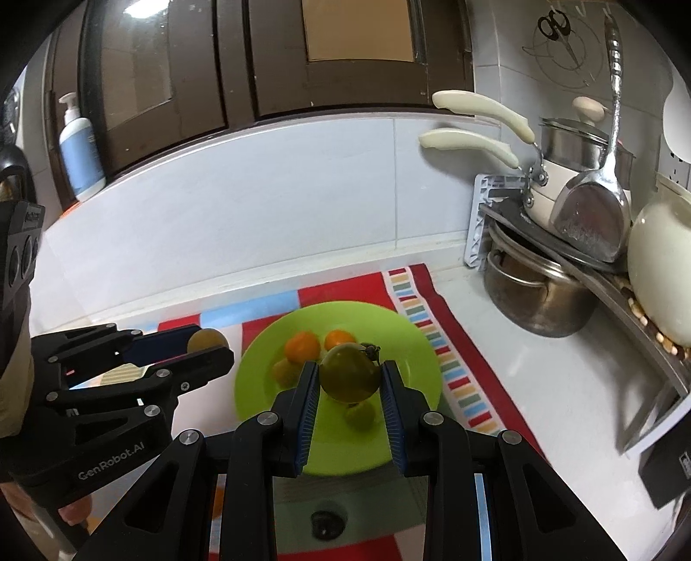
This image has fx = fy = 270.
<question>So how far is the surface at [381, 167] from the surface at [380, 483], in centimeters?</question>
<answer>35.5</answer>
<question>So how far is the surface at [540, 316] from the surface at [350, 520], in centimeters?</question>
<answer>31.2</answer>
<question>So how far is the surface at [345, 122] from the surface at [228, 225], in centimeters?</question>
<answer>19.9</answer>
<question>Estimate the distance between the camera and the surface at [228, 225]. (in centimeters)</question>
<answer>31.5</answer>
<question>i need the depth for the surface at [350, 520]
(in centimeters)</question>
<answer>16.2</answer>
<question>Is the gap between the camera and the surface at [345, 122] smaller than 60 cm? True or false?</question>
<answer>True</answer>
